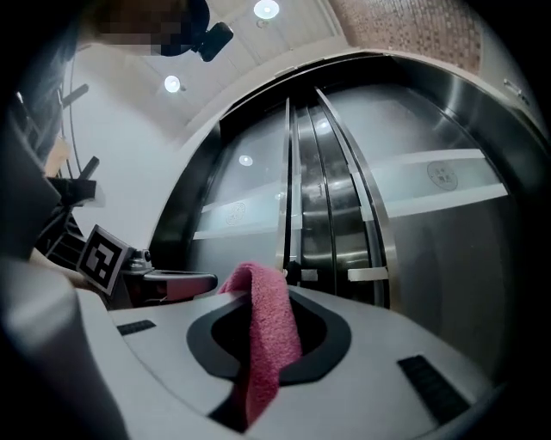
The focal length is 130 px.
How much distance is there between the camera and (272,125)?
872 millimetres

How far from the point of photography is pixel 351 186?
38.3cm

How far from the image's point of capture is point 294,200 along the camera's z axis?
1.541 ft

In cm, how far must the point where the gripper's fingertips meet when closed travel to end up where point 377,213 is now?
28.5

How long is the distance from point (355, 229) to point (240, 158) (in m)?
0.86

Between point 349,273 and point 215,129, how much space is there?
5.199ft

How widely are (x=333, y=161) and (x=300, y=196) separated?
194mm

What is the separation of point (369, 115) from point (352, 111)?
0.394ft

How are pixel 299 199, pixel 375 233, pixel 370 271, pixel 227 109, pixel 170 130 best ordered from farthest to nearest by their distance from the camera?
pixel 170 130 → pixel 227 109 → pixel 299 199 → pixel 375 233 → pixel 370 271

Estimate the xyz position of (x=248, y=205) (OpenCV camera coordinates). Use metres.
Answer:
(-0.129, -0.067, 0.599)

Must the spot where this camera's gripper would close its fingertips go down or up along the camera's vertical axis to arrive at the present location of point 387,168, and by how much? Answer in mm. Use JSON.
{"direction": "up", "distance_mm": 240}

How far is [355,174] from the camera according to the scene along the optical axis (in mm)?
398

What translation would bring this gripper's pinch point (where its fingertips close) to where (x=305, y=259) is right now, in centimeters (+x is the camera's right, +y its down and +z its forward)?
(9.2, 6.1, 25.7)

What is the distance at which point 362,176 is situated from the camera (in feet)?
1.01

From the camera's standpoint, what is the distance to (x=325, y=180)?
1.441 ft

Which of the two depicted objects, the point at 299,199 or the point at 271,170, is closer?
the point at 299,199

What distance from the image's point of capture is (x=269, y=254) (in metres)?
0.44

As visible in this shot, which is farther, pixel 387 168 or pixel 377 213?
pixel 387 168

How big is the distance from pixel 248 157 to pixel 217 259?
66.4 cm

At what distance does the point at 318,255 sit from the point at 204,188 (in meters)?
0.97

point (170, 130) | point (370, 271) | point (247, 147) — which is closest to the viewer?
point (370, 271)

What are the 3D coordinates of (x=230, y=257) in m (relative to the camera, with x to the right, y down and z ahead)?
(-0.193, 0.159, 0.520)

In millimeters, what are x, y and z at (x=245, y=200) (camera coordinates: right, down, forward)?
(-148, -96, 624)

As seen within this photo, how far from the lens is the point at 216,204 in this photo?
29.65 inches

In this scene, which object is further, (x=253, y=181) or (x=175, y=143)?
(x=175, y=143)

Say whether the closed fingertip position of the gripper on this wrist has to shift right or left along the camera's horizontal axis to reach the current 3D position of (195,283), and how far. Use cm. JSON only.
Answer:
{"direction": "left", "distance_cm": 10.1}

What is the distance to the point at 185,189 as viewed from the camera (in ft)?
2.69
